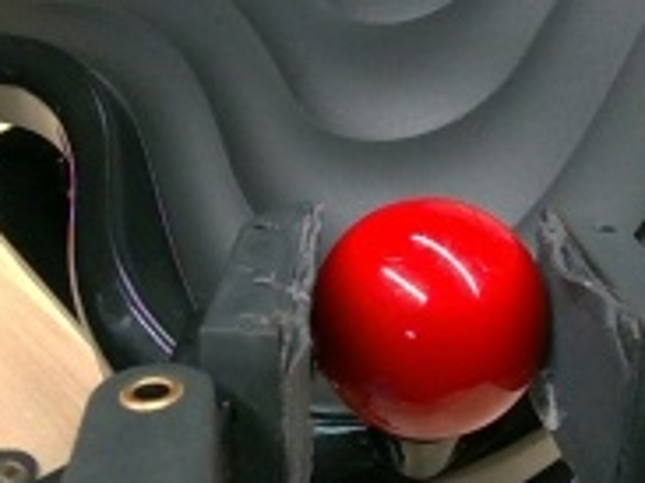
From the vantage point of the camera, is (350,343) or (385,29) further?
(385,29)

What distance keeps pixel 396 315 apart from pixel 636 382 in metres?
0.027

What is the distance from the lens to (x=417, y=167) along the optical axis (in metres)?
0.151

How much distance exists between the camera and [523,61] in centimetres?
14.9

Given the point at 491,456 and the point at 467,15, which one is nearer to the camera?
the point at 491,456

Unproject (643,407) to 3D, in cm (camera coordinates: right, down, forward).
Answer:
(3.0, 1.6, 7.1)

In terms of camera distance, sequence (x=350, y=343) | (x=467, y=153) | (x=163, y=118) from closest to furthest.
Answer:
(x=350, y=343)
(x=467, y=153)
(x=163, y=118)

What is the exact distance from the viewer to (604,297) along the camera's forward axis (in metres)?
0.076

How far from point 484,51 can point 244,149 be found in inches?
2.13

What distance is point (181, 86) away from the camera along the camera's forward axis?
0.571 feet

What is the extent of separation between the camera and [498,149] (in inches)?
5.71

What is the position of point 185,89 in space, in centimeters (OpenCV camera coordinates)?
(-3.1, -3.4, 17.3)

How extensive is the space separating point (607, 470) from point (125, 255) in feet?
0.294

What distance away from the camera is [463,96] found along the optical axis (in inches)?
5.99

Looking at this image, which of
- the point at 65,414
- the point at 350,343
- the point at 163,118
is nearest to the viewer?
the point at 350,343

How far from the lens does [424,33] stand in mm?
161

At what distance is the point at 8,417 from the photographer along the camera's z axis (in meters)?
0.256

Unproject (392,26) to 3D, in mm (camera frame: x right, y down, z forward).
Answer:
(15, -47, 165)

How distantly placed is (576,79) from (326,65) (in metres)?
0.054

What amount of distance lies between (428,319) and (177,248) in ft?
0.240

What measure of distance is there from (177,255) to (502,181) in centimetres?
6.2

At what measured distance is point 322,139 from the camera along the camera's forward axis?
0.161 meters

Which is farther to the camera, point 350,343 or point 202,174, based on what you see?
point 202,174
